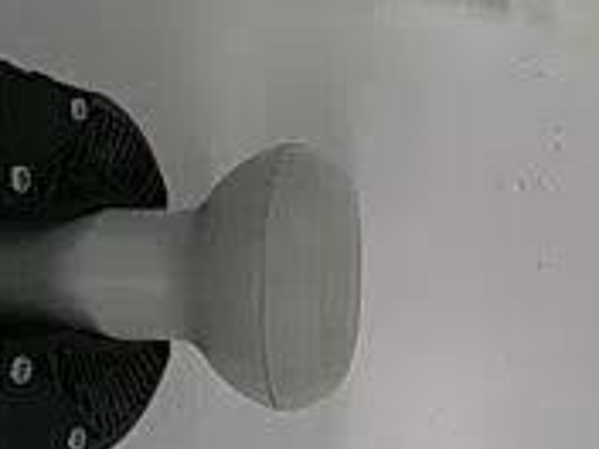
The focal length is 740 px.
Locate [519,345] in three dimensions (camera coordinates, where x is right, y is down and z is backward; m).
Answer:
(0.100, 0.055, -0.325)

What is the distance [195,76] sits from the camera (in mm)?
269

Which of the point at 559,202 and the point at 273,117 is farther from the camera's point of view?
the point at 559,202

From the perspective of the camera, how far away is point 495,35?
32.7 centimetres

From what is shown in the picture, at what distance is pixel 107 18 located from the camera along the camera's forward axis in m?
0.258

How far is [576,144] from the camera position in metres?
0.346

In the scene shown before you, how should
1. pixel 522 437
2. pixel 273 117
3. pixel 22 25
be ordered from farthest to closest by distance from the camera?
pixel 522 437 > pixel 273 117 > pixel 22 25

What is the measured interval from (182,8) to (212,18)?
0.43 inches

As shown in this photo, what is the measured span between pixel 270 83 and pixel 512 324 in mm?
150

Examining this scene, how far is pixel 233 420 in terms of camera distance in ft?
0.880

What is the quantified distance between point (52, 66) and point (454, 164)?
0.159 meters

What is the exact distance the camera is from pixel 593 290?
1.135ft

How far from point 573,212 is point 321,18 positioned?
0.152m

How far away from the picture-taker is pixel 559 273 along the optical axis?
337 mm

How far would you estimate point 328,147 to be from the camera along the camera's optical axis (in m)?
0.290

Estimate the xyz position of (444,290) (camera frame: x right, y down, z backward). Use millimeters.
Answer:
(62, 28, -309)
